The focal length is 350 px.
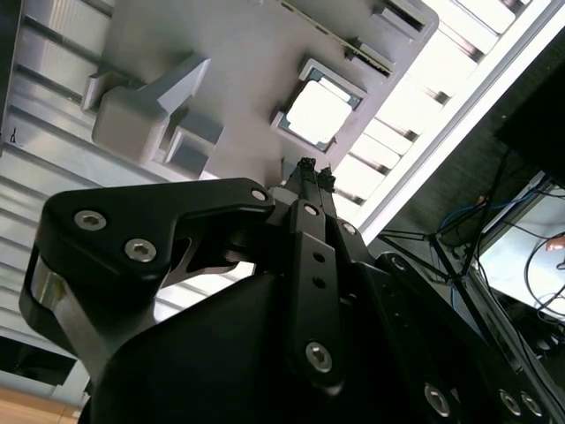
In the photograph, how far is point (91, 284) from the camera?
7.0 centimetres

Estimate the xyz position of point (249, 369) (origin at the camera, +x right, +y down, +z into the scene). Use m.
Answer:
(-0.006, 0.029, 0.063)

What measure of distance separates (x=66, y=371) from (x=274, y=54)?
37.14 inches

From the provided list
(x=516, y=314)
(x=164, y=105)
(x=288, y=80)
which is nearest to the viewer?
(x=164, y=105)

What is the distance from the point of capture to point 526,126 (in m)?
1.095

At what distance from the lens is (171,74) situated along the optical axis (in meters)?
0.213

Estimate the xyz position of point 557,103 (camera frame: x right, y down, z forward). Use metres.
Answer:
(0.826, -0.319, 1.035)

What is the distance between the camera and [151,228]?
0.264 feet

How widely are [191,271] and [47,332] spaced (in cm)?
3.8

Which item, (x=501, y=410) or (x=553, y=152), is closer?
(x=501, y=410)

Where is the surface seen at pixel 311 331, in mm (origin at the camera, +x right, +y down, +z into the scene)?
(6, 24, 68)

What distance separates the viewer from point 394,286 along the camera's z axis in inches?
3.77

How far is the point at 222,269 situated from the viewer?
111mm

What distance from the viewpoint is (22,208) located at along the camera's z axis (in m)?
0.362

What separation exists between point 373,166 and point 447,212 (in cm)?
119.1

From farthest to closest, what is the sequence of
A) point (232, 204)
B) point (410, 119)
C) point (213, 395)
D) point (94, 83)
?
1. point (410, 119)
2. point (94, 83)
3. point (232, 204)
4. point (213, 395)

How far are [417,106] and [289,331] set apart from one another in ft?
0.941

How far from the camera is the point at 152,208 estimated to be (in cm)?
8.7

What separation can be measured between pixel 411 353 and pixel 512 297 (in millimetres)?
1680

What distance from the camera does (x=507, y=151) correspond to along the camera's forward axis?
1.226 metres

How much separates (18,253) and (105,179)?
0.515 ft

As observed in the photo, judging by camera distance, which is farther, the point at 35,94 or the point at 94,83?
the point at 35,94

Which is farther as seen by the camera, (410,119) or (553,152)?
(553,152)
